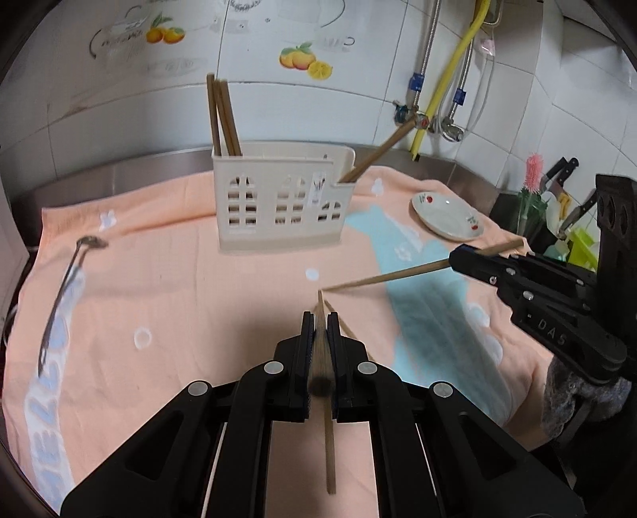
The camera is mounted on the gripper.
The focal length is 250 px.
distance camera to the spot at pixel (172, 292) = 0.260 metres.
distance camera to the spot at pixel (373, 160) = 0.283 metres.
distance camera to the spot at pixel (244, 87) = 0.314 metres.
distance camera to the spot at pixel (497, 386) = 0.227 metres.
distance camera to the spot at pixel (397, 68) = 0.376 metres.
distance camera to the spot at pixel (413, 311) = 0.311 metres.
